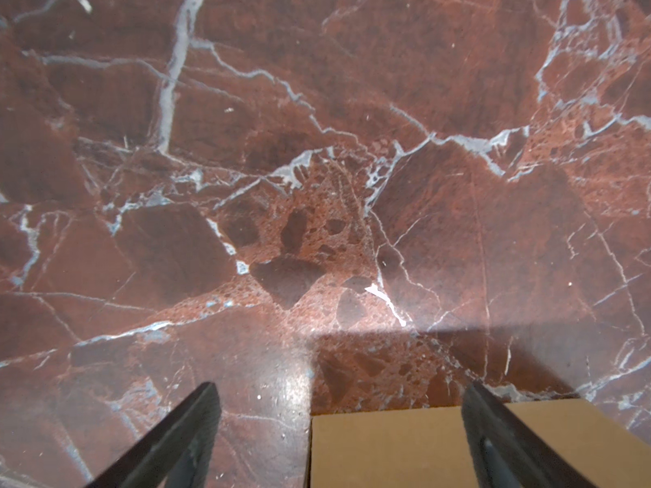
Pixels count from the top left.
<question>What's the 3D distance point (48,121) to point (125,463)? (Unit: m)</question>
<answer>roughly 0.123 metres</answer>
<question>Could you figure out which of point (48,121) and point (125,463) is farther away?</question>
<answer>Point (48,121), by depth.</answer>
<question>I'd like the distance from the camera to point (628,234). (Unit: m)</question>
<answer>It's 0.129 metres away.</answer>
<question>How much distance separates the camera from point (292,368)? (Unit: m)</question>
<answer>Point (292,368) sits about 0.136 metres away.</answer>
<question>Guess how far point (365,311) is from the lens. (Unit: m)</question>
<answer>Estimated at 0.132 metres.</answer>
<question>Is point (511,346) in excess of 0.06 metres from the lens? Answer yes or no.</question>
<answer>Yes</answer>
